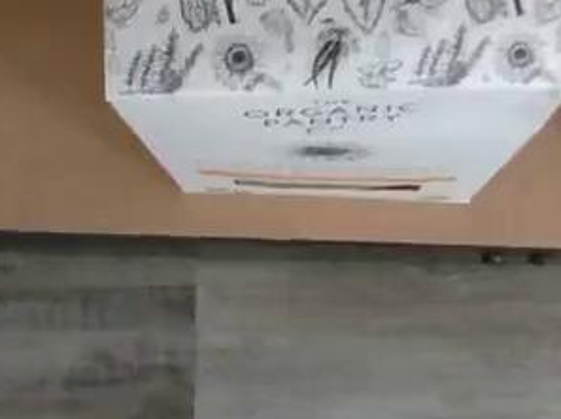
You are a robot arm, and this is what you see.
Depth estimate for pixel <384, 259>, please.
54 centimeters
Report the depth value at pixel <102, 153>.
48 centimeters
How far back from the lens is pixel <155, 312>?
54 centimeters
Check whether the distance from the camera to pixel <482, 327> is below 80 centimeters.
yes
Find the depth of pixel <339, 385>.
53 centimeters
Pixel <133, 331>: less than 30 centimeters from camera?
no
